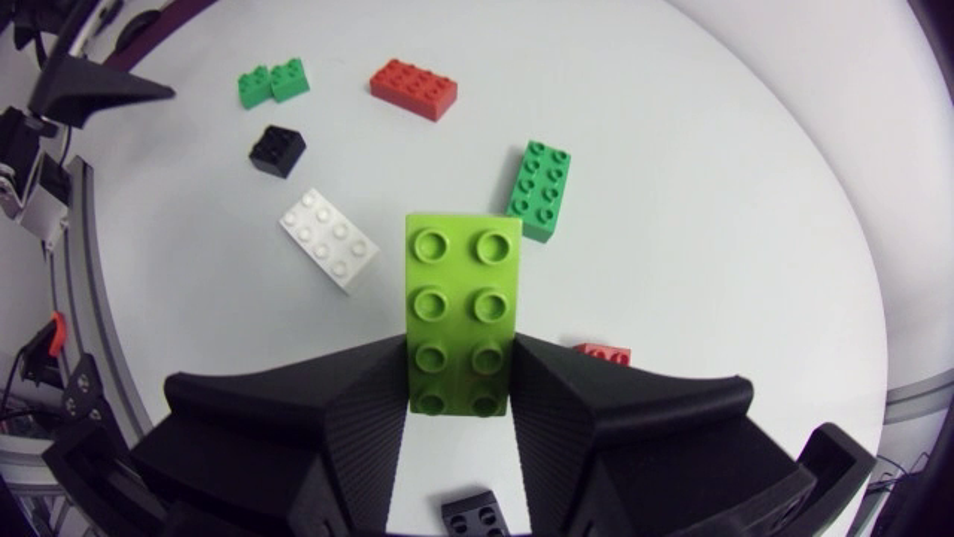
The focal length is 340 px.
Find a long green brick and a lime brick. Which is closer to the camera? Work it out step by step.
Long green brick: at (540, 190), depth: about 20.7 cm
Lime brick: at (464, 305), depth: about 9.7 cm
Comparison: 9.7 < 20.7
Closer to the camera: lime brick
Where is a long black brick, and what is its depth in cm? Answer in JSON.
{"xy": [480, 512], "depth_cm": 14.5}
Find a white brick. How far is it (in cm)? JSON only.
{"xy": [334, 237], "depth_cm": 18.7}
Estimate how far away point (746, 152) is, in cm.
27.5
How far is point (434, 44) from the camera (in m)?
0.281
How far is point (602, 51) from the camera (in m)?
0.301
